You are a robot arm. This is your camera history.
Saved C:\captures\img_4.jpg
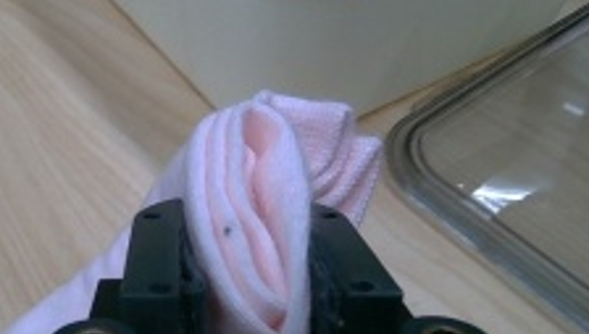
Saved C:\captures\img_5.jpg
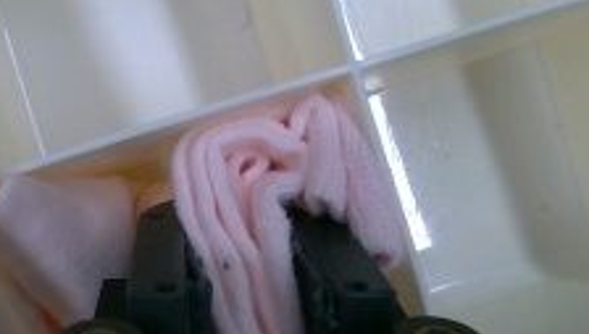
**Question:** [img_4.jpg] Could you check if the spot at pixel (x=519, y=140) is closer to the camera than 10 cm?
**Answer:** No

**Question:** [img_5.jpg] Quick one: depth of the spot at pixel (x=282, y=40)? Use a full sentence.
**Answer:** In camera coordinates, the spot at pixel (x=282, y=40) has a depth of 13.8 cm.

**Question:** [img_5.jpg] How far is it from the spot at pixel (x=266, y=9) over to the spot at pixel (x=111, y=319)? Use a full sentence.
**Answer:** The distance separating the spot at pixel (x=266, y=9) and the spot at pixel (x=111, y=319) is roughly 9.0 cm.

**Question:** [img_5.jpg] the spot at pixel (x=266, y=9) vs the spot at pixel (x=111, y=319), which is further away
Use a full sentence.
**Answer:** From the camera's viewpoint, the farther of the spot at pixel (x=266, y=9) and the spot at pixel (x=111, y=319) is the spot at pixel (x=266, y=9).

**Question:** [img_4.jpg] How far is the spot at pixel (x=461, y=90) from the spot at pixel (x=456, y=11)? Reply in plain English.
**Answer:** Straight-line distance, the spot at pixel (x=461, y=90) to the spot at pixel (x=456, y=11): 4.3 cm.

